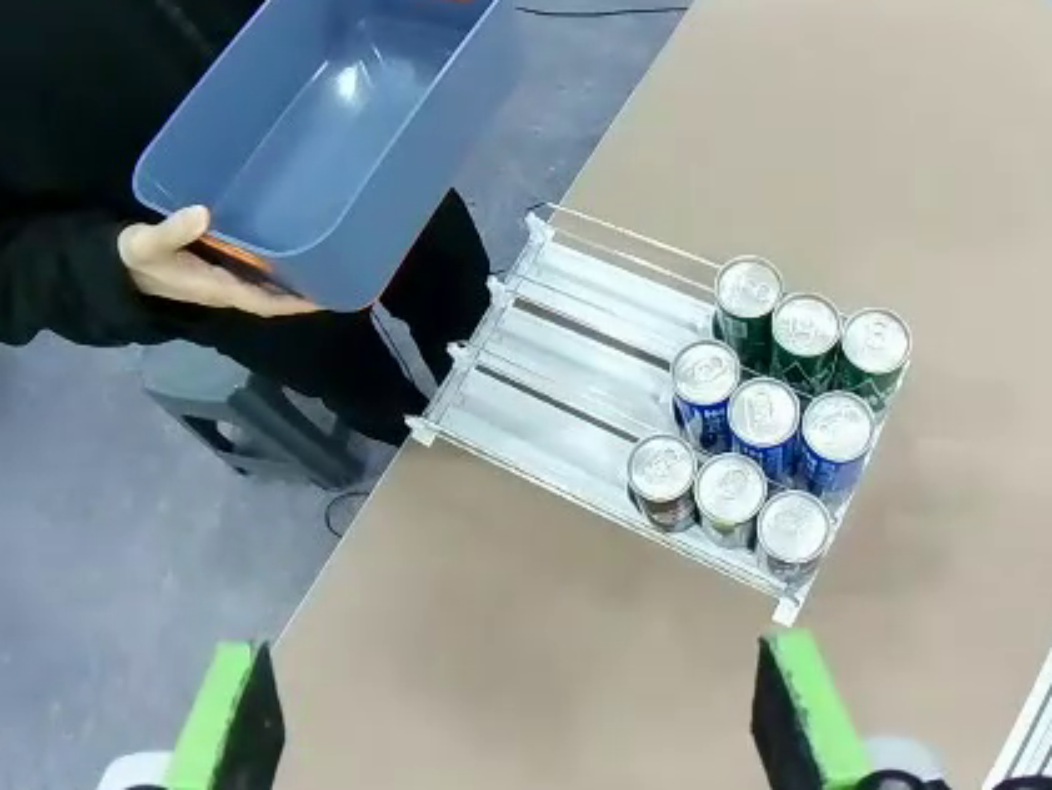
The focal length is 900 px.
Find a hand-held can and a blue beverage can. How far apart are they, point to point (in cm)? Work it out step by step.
Hand-held can: at (660, 468), depth: about 64.2 cm
Blue beverage can: at (840, 423), depth: about 60.1 cm
Gap across the image: about 12.7 cm
Depth gap = 64.2 - 60.1 = 4.1 cm
Distance = sqrt(gap across the image^2 + depth gap^2) = sqrt(12.7^2 + 4.1^2) = 13.3 cm
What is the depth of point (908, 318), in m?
0.760
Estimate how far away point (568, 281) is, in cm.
84.9
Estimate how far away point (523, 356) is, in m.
0.834
